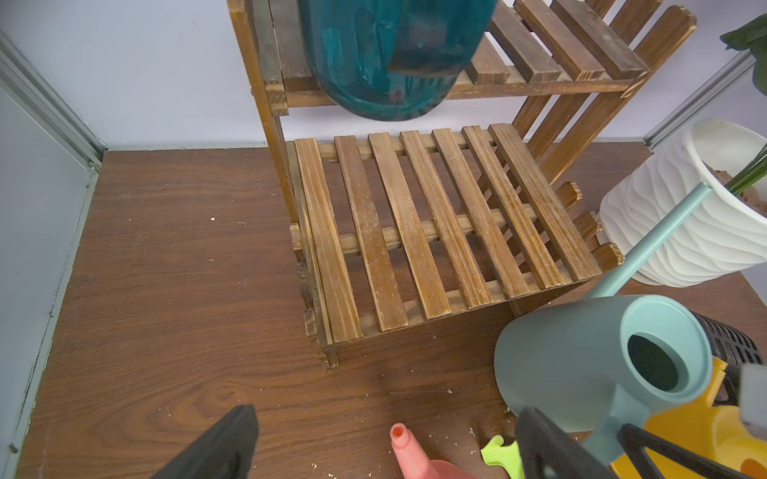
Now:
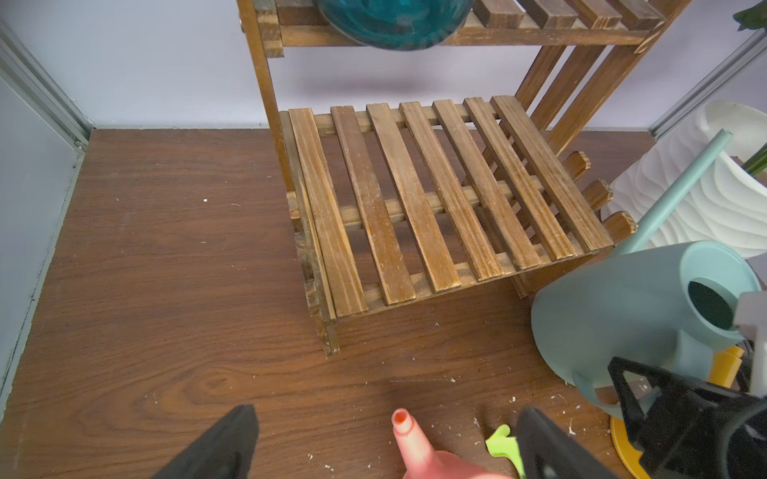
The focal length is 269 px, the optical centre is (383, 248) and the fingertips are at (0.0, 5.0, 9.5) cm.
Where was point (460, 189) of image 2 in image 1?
[454, 217]
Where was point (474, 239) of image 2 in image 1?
[466, 268]
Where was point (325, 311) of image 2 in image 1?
[323, 337]
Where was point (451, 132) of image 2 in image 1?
[448, 161]
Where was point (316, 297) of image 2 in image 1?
[314, 326]
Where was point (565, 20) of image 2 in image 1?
[549, 75]
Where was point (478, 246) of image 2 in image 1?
[469, 275]
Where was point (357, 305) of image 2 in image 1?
[352, 331]
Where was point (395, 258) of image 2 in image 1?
[390, 286]
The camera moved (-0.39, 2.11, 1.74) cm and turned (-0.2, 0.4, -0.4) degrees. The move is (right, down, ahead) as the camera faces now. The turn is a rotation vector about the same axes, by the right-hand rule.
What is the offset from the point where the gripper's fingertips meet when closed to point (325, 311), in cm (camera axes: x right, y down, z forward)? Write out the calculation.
In image 1: (323, 337)
Lens distortion: small, but non-square pixels can throw off triangulation
Depth ~ 20.1 cm
Right of the camera ~ -4.3 cm
Down from the camera ~ 4.4 cm
Offset = (right, down, depth) - fingertips = (-4.3, 4.4, 20.1) - (0.0, 5.0, 9.5) = (-4.3, -0.6, 10.6) cm
Between the fingers? no
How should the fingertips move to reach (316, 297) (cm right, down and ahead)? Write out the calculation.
In image 1: (314, 326)
Lens distortion: small, but non-square pixels can throw off triangulation
Depth ~ 20.1 cm
Right of the camera ~ -5.0 cm
Down from the camera ~ 3.4 cm
Offset = (right, down, depth) - fingertips = (-5.0, 3.4, 20.1) - (0.0, 5.0, 9.5) = (-5.0, -1.6, 10.6) cm
Between the fingers? no
